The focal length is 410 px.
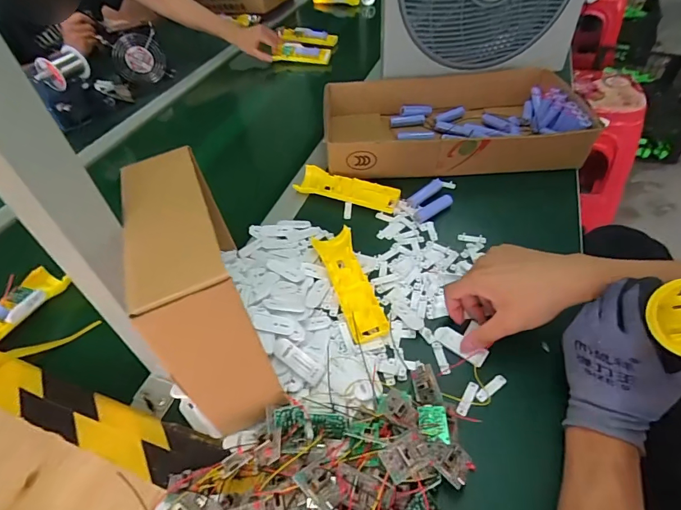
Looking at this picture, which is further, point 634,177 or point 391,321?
point 634,177

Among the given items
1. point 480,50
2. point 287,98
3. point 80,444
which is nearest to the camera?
point 80,444

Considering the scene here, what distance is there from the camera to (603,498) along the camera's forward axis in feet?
1.014

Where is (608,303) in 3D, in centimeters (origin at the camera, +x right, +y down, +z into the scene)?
(22.7, 4.0, 34.7)

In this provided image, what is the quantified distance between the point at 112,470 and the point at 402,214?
0.446 metres

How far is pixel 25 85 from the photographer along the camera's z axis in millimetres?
231

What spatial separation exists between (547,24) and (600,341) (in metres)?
0.611

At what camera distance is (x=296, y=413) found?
1.190ft

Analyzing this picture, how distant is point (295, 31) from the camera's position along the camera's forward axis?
3.349 ft

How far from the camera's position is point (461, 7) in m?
0.661

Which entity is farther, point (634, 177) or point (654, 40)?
point (654, 40)

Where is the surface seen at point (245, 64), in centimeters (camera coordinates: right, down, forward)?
(-24.9, -49.8, 103.5)

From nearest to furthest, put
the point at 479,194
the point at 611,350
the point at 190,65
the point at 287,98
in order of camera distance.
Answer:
the point at 611,350 → the point at 479,194 → the point at 287,98 → the point at 190,65

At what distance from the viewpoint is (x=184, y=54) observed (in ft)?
4.365

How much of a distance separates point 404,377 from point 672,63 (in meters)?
1.973

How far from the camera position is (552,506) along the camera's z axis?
351 millimetres

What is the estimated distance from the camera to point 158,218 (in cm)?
32.5

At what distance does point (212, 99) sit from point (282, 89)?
24.0cm

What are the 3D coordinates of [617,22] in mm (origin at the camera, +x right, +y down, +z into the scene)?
(1208, -1017, 1721)

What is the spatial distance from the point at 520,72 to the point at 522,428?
1.934ft

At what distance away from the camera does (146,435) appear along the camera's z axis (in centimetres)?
39.6

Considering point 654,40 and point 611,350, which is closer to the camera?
point 611,350

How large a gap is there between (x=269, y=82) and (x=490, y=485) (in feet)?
3.389
